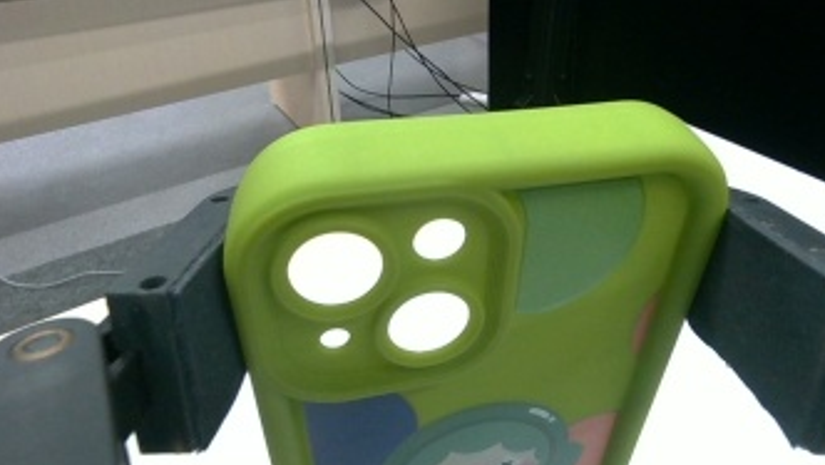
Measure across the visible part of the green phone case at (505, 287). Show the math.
True size ≈ 7.5 cm
Edges: (229, 287), (694, 287)
Apparent size = 694 − 229 = 465 px
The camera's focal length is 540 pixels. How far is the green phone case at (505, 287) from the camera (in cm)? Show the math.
Distance from the camera = focal length × true size ÷ apparent size = 540 × 7.5 ÷ 465 = 8.7 cm
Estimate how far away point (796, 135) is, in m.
1.07
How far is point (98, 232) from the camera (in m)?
1.56
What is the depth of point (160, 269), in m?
0.07
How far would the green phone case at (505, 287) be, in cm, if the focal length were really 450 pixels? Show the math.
Distance from the camera = focal length × true size ÷ apparent size = 450 × 7.5 ÷ 465 = 7.3 cm
